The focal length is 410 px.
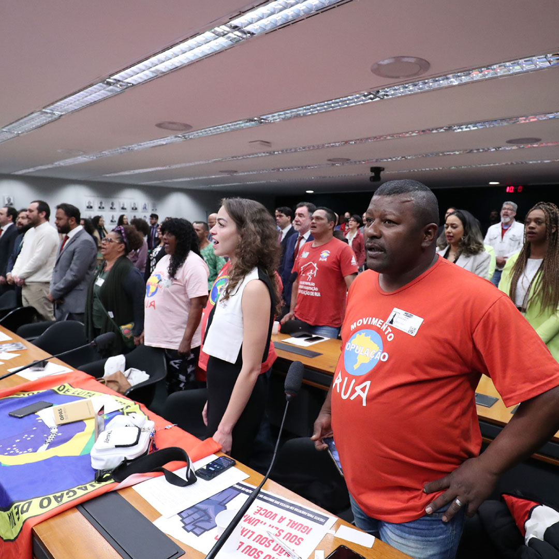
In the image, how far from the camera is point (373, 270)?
1.22 metres

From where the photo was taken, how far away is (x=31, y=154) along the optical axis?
8.01 metres

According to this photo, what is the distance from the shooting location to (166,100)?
171 inches

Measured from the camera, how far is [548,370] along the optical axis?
3.18ft

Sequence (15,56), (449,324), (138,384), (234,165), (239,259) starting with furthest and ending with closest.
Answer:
(234,165) > (15,56) > (138,384) > (239,259) > (449,324)

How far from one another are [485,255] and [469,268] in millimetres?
191

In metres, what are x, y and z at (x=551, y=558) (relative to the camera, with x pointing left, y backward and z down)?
(-0.85, -1.28, 0.87)

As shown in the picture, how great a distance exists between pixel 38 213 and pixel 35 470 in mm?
4250

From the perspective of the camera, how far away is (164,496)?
1.18m

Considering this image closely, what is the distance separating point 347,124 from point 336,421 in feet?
15.2

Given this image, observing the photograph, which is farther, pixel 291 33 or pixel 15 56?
pixel 15 56

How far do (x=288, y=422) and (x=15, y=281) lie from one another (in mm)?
3845

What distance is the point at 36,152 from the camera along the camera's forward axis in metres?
7.77

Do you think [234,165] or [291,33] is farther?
[234,165]

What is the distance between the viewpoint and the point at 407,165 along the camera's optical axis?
27.5ft

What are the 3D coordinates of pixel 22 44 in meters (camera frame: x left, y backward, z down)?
(1.88, -3.01, -1.71)

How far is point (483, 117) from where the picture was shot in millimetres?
4664

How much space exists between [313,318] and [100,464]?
94.8 inches

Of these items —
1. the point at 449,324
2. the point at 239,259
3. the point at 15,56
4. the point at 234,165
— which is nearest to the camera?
the point at 449,324

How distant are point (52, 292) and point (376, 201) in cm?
407

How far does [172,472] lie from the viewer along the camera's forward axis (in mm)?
1260

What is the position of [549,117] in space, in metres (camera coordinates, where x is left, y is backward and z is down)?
(-3.00, -4.57, -1.79)
